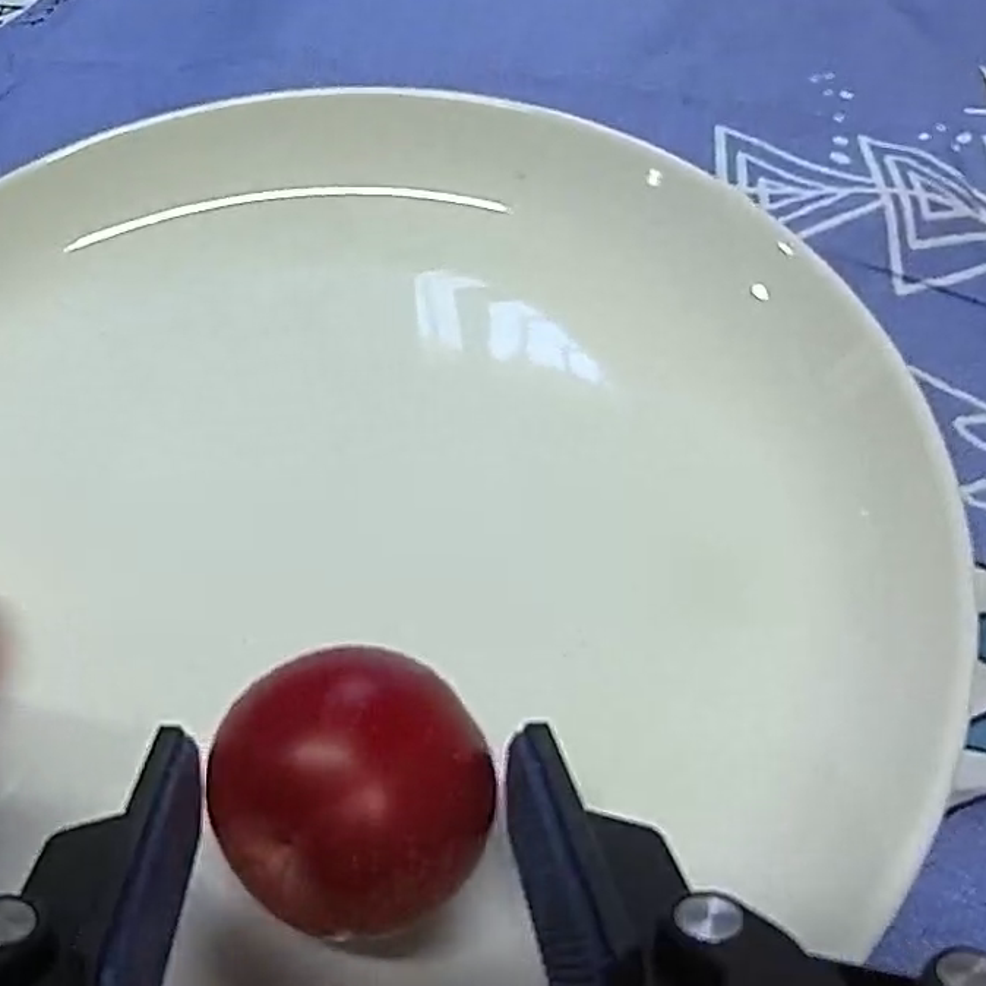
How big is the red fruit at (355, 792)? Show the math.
Real size: about 3.9 cm
Edges: (235, 872), (470, 716)
Size in pixels = sqrt((470 - 235)^2 + (872 - 716)^2) = 282 px
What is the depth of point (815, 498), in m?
0.161
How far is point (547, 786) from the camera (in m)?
0.103
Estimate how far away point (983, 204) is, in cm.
23.1
